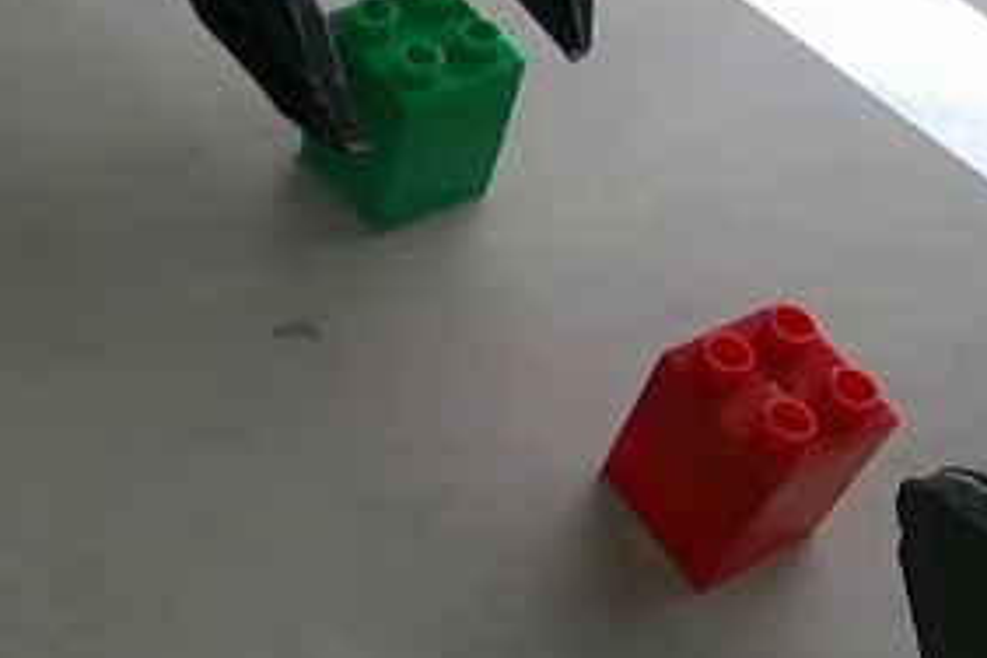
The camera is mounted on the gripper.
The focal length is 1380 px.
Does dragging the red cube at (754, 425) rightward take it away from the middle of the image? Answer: yes
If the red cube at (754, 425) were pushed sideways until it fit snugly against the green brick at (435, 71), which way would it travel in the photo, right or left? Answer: left
